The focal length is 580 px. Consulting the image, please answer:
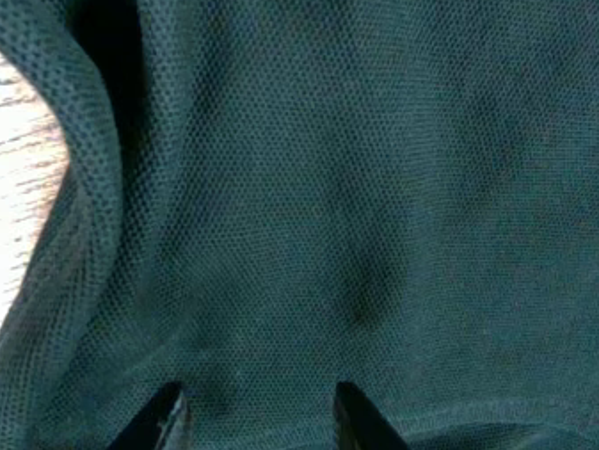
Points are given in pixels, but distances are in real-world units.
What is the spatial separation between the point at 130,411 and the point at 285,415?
31mm

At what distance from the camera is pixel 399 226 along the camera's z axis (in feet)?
0.353

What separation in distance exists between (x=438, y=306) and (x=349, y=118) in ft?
0.154

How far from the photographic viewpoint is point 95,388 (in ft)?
0.327

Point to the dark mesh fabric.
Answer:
(409, 152)

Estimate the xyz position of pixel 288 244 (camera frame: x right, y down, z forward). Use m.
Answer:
(-0.002, 0.003, 0.103)

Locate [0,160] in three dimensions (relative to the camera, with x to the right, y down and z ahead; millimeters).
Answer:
(-45, -10, 84)

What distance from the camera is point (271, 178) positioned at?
95 millimetres

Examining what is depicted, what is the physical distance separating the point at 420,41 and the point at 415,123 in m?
0.014

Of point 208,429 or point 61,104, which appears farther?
point 208,429

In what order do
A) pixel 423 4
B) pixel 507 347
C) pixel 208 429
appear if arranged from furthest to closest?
pixel 507 347
pixel 208 429
pixel 423 4

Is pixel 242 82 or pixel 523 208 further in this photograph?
pixel 523 208

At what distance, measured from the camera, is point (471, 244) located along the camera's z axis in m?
0.118

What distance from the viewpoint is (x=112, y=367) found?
0.099 metres

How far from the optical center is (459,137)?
10.6 centimetres

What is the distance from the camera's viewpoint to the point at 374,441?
7.3cm

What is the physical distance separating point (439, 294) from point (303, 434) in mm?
41

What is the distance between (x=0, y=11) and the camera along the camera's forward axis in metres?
0.064
